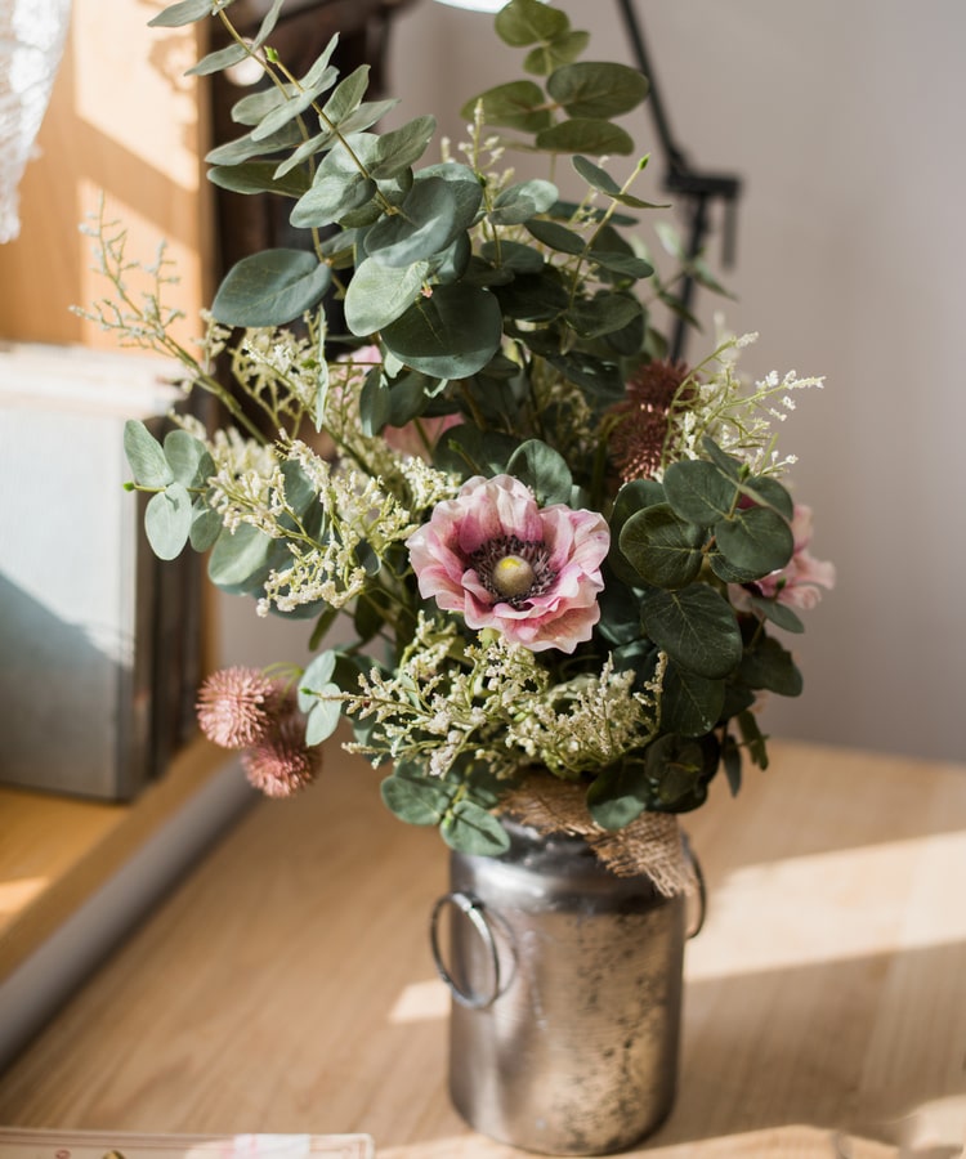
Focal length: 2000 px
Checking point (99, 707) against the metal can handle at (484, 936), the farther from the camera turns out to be point (99, 707).
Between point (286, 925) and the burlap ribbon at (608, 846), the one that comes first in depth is the burlap ribbon at (608, 846).
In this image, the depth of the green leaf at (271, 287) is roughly 34 in.
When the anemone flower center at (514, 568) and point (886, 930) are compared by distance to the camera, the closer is the anemone flower center at (514, 568).
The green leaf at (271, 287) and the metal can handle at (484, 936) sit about 13 in from each other.
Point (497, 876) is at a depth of 37 in.
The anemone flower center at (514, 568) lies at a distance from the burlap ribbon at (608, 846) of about 7 in.
